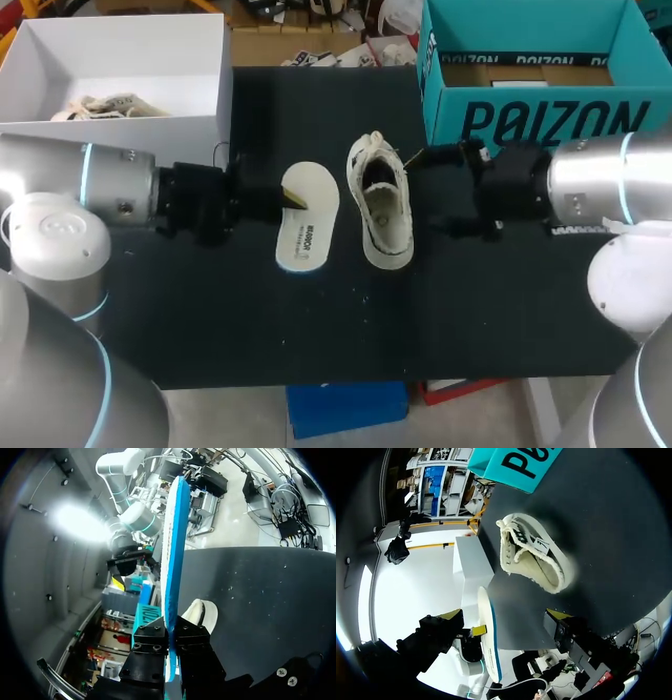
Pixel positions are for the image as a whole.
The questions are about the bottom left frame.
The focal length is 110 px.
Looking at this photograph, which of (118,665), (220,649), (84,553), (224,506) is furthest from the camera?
(84,553)

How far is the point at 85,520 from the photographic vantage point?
2189 millimetres

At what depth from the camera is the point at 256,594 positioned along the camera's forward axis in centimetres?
16.4

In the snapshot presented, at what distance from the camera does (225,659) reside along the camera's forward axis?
0.174m

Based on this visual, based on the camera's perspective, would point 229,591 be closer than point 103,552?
Yes

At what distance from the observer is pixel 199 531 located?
6.323 ft

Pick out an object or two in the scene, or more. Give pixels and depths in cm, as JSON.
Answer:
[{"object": "insole", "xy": [173, 542], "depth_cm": 6.2}]

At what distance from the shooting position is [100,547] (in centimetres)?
419.6

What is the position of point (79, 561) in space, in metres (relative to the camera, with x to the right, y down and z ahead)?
(-3.134, -0.533, 2.770)

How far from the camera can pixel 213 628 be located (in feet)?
0.812

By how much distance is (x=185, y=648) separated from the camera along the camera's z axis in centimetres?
6.8

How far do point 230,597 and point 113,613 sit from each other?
13.964 ft

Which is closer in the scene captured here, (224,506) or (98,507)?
(224,506)

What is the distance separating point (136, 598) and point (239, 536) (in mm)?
1795

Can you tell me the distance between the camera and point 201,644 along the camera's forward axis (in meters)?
0.071

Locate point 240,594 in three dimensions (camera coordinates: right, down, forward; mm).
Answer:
(148, 36, 204)

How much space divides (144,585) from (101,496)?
301.3cm

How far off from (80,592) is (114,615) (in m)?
1.654
